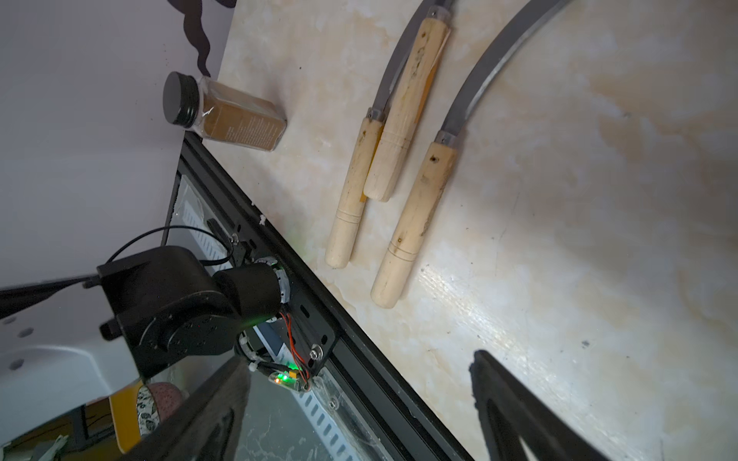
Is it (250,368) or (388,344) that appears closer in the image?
(388,344)

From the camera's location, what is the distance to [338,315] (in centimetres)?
26.3

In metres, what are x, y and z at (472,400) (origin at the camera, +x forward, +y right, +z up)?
(0.192, 0.083, -0.122)

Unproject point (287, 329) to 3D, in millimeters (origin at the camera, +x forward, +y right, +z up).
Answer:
(277, -79, -105)

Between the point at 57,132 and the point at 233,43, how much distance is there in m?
0.265

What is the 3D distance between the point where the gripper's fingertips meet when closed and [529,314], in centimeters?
13.4

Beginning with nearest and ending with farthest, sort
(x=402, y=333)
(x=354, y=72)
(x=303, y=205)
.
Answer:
(x=402, y=333)
(x=354, y=72)
(x=303, y=205)

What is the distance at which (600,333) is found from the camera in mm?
151

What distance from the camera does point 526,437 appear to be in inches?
2.73

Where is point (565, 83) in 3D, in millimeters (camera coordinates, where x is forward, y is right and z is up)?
(158, 126, 80)

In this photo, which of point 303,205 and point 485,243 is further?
point 303,205

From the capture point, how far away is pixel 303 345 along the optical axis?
279 mm

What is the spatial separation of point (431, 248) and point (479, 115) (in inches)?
3.87

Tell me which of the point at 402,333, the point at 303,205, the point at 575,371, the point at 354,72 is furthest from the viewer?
the point at 303,205

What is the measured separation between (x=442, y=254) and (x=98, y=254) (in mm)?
592

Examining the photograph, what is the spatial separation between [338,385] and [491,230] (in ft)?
0.680

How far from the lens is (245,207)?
0.356 m

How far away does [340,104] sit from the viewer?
258 mm

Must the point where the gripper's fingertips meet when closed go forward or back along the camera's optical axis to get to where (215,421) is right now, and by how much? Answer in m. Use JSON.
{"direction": "back", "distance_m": 0.017}

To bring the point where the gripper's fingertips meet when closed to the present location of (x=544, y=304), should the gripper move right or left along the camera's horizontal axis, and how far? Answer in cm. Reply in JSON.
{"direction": "right", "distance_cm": 11.7}

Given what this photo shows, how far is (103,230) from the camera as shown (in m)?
0.448

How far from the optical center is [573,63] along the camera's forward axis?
15.6 cm

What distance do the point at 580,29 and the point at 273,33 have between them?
1.006ft

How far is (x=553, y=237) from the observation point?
6.40 inches

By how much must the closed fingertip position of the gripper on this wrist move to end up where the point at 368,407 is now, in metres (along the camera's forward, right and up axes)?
(0.154, 0.007, -0.115)

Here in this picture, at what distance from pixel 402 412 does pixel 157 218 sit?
52.6 centimetres

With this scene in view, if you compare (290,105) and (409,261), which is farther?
(290,105)
